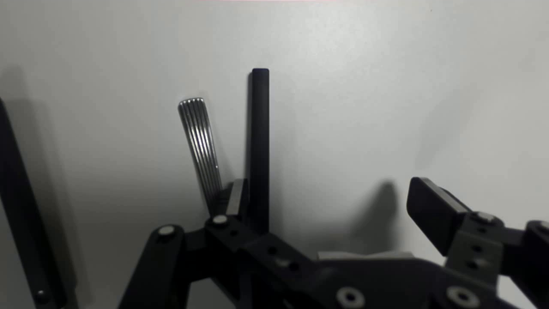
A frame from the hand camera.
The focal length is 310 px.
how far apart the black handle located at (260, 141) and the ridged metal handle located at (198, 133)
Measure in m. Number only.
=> 0.034
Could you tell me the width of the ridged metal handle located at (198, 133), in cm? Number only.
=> 1.3
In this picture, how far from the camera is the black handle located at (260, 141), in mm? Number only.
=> 166
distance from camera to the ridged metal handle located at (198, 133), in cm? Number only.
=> 16.8
